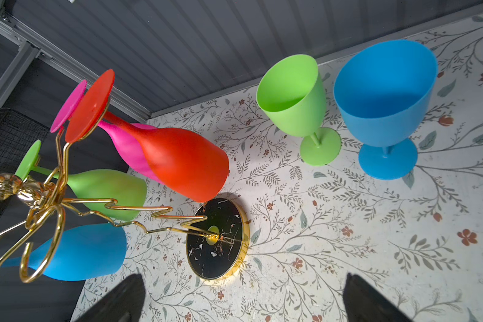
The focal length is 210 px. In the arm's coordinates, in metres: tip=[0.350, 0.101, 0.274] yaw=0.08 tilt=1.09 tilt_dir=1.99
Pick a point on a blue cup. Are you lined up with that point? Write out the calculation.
Blue cup: pixel (385, 81)
Where the gripper would land if lowered vertically: (342, 290)
Offset right in the image ≈ 0.112 m
Offset up in the image ≈ 0.193 m
Image right, in the arm's axes = (cos(yaw), sin(yaw)) = (cos(0.08), sin(0.08)) = (0.997, 0.080)
Image up, in the arm's axes = (-sin(yaw), cos(yaw)) = (-0.080, 0.997)
Move = offset right · image right + offset up · image up = 0.112 · (0.997, 0.080) + 0.193 · (-0.080, 0.997) = (0.096, 0.201) m
Goal = tip + move = (0.350, 0.101) + (0.096, 0.201) = (0.446, 0.302) m
Distance to move = √(0.096² + 0.201²) = 0.223 m
Lined up (within 0.02 m)? 0.223 ≥ 0.02, so no
